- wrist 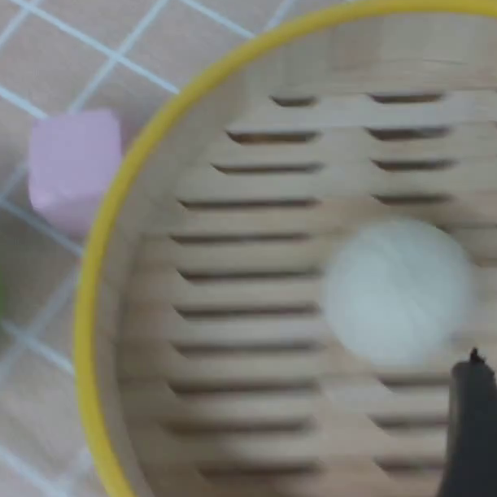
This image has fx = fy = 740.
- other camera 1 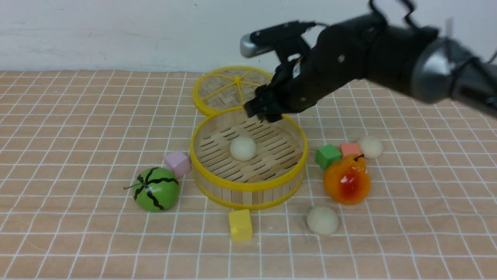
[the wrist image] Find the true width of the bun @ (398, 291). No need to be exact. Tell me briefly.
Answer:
5 cm or so.
